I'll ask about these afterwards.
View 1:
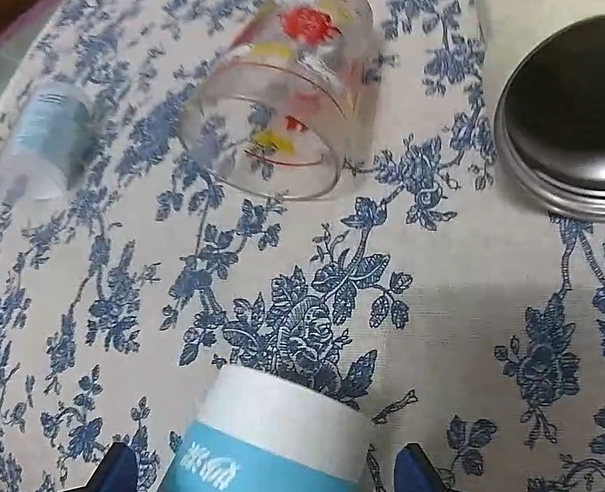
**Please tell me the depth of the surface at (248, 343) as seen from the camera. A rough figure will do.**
about 17 centimeters

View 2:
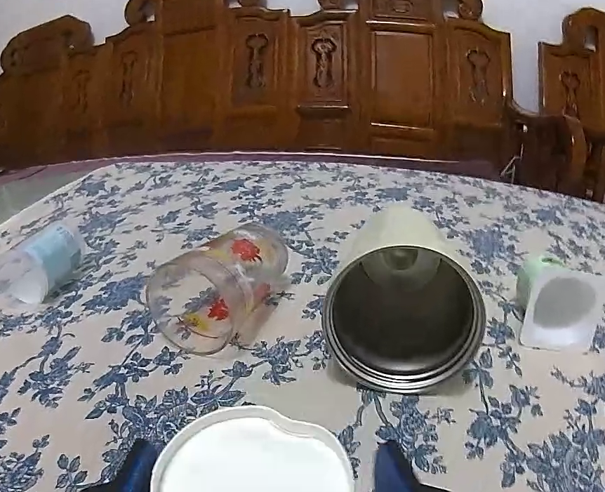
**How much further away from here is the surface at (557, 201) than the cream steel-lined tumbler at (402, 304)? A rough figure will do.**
about 38 centimeters

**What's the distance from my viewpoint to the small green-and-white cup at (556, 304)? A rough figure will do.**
about 28 centimeters

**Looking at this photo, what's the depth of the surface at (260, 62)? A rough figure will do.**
about 136 centimeters

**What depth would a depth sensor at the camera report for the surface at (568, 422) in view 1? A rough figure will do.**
about 12 centimeters

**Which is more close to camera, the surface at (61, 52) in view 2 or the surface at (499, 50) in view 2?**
the surface at (499, 50) in view 2

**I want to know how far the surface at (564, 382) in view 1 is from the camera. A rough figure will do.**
about 12 centimeters

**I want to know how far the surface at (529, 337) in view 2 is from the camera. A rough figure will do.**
about 28 centimeters

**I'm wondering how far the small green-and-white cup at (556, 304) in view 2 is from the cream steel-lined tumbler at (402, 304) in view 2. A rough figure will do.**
about 13 centimeters

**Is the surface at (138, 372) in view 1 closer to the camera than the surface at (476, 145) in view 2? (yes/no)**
yes

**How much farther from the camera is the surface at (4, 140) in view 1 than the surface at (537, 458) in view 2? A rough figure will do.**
19 centimeters

